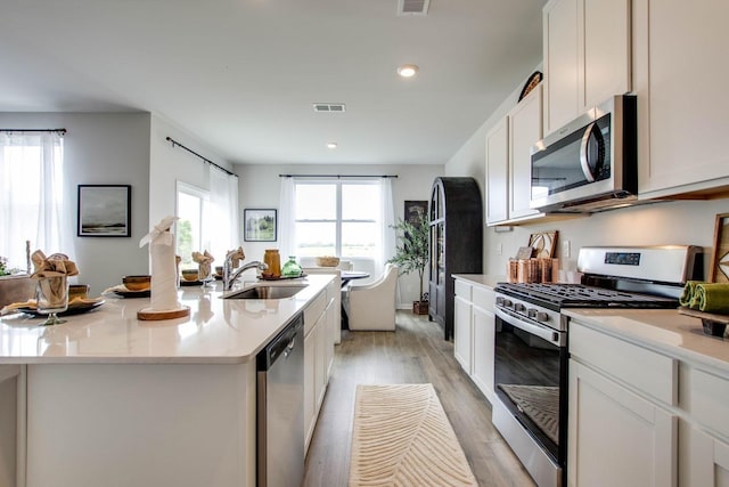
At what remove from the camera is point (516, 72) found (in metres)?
2.97

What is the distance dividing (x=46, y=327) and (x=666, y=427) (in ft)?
6.57

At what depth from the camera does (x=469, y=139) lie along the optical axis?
15.9ft

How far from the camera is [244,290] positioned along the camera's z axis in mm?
2355

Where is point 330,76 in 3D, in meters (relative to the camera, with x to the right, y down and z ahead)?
(-0.29, -1.43, 3.08)

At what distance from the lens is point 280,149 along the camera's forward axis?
551cm

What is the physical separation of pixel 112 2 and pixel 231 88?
4.03 feet

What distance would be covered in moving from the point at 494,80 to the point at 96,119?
13.8 feet

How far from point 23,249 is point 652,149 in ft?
18.3

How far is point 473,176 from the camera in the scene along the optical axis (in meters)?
4.70

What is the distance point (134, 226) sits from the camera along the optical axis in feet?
13.1

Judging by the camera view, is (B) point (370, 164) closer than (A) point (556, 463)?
No

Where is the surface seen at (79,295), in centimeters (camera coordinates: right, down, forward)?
(-128, 24, 162)

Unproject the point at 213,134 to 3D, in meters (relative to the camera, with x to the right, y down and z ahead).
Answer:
(-2.01, -1.46, 4.78)

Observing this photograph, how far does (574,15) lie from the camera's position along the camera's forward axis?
1.82m

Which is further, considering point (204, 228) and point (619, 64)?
point (204, 228)

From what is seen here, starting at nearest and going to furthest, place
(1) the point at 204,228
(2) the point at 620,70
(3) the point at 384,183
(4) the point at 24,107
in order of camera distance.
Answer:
1. (2) the point at 620,70
2. (4) the point at 24,107
3. (1) the point at 204,228
4. (3) the point at 384,183

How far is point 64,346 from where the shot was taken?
1.03 metres

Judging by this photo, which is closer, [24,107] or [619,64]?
[619,64]

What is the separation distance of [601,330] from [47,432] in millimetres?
1757

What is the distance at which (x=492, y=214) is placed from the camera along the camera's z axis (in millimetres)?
3211

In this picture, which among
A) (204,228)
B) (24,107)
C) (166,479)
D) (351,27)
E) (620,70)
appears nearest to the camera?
(166,479)

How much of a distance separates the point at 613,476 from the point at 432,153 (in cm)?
499
